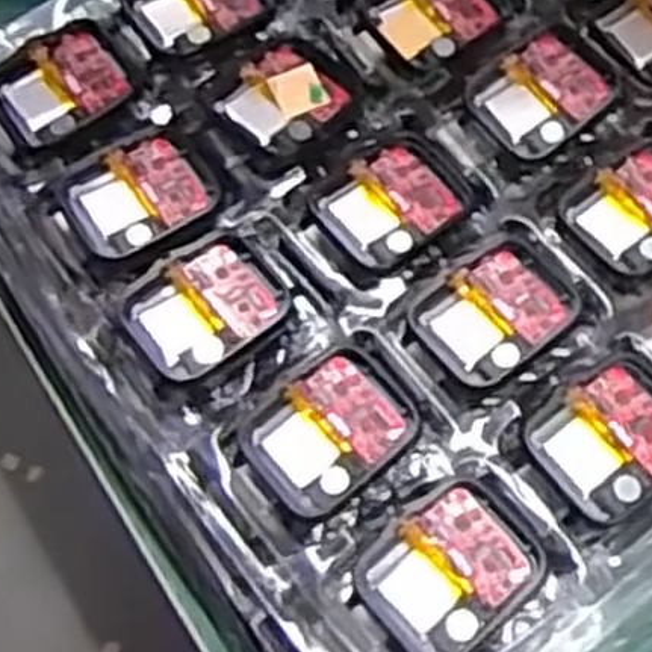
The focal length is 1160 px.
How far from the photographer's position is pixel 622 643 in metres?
0.336

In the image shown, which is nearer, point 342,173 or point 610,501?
point 610,501

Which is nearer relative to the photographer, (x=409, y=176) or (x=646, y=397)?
(x=646, y=397)

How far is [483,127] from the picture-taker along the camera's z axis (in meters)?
0.358

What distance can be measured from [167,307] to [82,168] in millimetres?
54

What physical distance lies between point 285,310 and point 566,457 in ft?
0.293

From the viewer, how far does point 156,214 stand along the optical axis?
1.157 feet

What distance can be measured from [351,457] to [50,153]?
0.446ft

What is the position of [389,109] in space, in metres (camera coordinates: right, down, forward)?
(0.020, -0.069, 0.366)

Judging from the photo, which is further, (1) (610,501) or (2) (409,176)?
(2) (409,176)

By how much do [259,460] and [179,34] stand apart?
0.474ft

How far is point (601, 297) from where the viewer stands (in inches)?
12.89

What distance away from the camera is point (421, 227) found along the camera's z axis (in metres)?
0.343

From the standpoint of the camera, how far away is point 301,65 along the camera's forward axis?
14.54 inches

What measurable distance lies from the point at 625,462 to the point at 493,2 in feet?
0.541

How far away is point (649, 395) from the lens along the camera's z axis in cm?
31.1

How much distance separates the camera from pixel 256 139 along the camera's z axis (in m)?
0.355

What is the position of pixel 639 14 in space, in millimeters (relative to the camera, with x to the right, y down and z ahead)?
(103, -103, 369)

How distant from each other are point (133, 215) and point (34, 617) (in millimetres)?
838

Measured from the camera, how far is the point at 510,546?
0.297 m

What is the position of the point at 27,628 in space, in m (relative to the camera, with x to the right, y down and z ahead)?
(-0.268, 0.275, 1.106)
